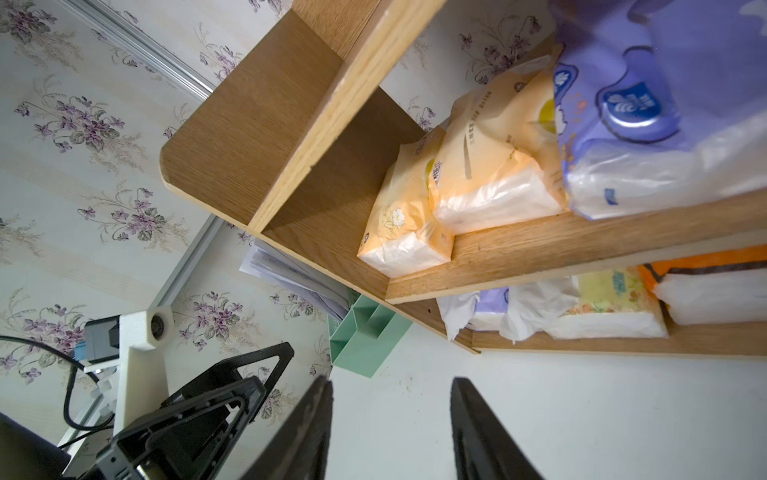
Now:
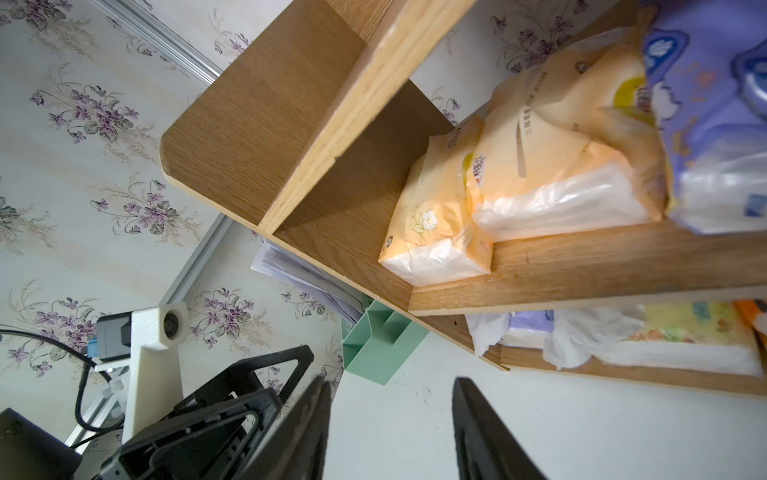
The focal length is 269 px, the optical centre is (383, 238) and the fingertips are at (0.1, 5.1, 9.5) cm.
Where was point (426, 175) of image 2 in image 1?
[396, 178]
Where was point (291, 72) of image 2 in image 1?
[275, 89]
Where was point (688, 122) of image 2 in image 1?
[569, 137]
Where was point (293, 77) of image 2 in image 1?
[277, 94]
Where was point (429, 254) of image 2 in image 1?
[398, 246]
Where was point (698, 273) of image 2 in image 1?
[590, 249]
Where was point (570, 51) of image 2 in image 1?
[511, 73]
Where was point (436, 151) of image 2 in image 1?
[405, 158]
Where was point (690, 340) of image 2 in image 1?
[612, 310]
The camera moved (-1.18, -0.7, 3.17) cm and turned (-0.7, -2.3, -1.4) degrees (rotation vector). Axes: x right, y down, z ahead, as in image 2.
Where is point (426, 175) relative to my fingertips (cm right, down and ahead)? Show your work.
Match in image 1: (396, 178)
Lens distortion: small
With the camera's turn undone = (396, 178) rotated by (0.7, 2.3, 1.4) degrees = (408, 175)
Shift in x = 408 − 426 = -18 px
Pixels from centre = 408 − 383 = 25 px
Depth = (focal length × move right − pixels from centre × move ahead) ÷ shift = (269 × (-1.18) − 25 × 3.17) ÷ (-18) = (-317.42 − 79.25) ÷ (-18) = -396.67 ÷ (-18) = 22.0 cm
Right of the camera ≈ 3.5 cm
Down from the camera ≈ -4.9 cm
From the fingertips = (right, down, depth) − fingertips = (3.5, -4.9, 22.0) − (0.1, 5.1, 9.5) = (3.4, -10.0, 12.5) cm
If I closed now, would that point be between the fingertips? no
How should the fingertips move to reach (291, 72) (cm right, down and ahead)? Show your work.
Match in image 1: (275, 89)
Lens distortion: small
With the camera's turn undone = (275, 89) rotated by (0.7, 2.3, 1.4) degrees = (290, 84)
Shift in y = 84 − 72 = 12 px
Pixels from centre = 84 − 238 = -154 px
Depth = (focal length × move down − pixels from centre × move ahead) ÷ shift = (269 × (-0.7) − (-154) × 3.17) ÷ 12 = (-188.3 − (-488.18)) ÷ 12 = 299.88 ÷ 12 = 25.0 cm
Right of the camera ≈ -8.6 cm
Down from the camera ≈ -14.4 cm
From the fingertips = (right, down, depth) − fingertips = (-8.6, -14.4, 25.0) − (0.1, 5.1, 9.5) = (-8.7, -19.5, 15.5) cm
If I closed now, would that point be between the fingertips? no
